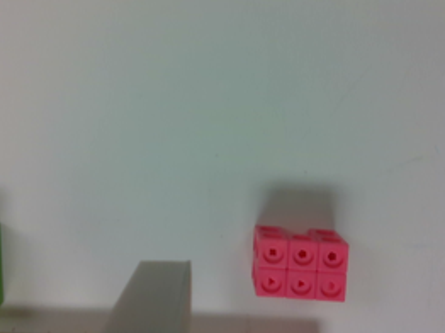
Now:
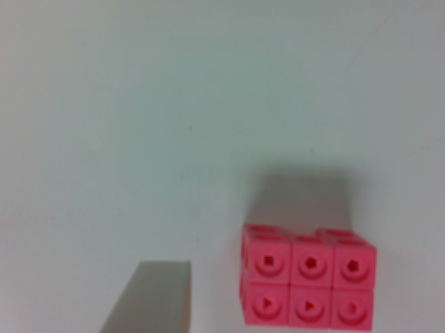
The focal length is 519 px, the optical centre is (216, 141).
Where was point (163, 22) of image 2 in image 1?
[198, 79]
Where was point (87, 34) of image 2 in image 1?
[143, 88]
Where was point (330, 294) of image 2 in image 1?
[315, 276]
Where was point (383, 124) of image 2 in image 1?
[357, 153]
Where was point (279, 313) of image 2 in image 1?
[279, 288]
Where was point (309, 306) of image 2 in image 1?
[301, 284]
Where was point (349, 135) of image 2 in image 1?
[332, 160]
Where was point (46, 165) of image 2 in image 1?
[113, 182]
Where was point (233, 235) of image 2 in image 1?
[247, 233]
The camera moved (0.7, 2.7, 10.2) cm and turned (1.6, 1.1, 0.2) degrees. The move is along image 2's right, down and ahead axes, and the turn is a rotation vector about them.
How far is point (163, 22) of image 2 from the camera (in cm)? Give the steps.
In image 1: (198, 79)
Lens distortion: small
Corrected for the turn = (198, 79) rotated by (-1.6, -1.1, -0.2) degrees = (188, 94)
Parallax in y = 94 - 22 = 72 px
Pixels from centre = 94 - 141 = -47 px
Depth = (focal length * move down - pixels from centre * move ahead) / parallax = (519 * 2.7 - (-47) * 10.2) / 72 = (1401.3 - (-479.4)) / 72 = 1880.7 / 72 = 26.1 cm
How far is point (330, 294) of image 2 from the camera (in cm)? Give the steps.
In image 1: (315, 276)
Lens distortion: small
Corrected for the turn = (315, 276) rotated by (-1.6, -1.1, -0.2) degrees = (306, 291)
Parallax in x = 306 - 330 = -24 px
Pixels from centre = 306 - 216 = 90 px
Depth = (focal length * move right - pixels from centre * move ahead) / parallax = (519 * 0.7 - 90 * 10.2) / (-24) = (363.3 - 918) / (-24) = -554.7 / (-24) = 23.1 cm
